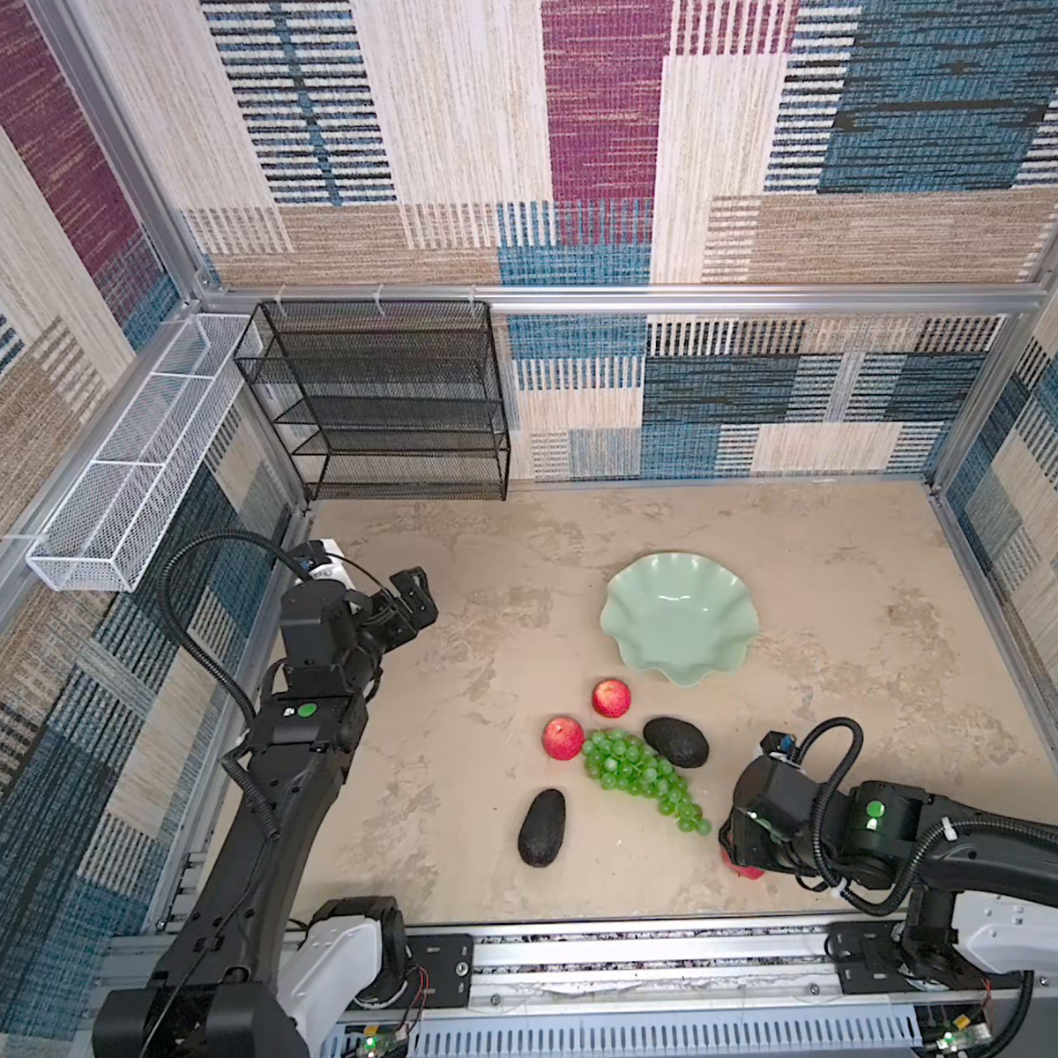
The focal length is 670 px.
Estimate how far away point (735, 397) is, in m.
1.144
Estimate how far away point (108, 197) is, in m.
0.793
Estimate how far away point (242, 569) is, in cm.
108.3
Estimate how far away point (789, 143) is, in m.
0.822
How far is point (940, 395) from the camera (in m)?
1.138
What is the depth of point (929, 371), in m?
1.102
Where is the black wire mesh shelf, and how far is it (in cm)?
(359, 398), 112.5 cm
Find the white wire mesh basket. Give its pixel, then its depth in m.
(102, 534), 0.715 m
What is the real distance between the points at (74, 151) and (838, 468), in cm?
119.8
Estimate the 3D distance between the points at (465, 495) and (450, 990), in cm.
76.7
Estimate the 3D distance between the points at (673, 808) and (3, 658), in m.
0.737
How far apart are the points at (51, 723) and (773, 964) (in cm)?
83.0
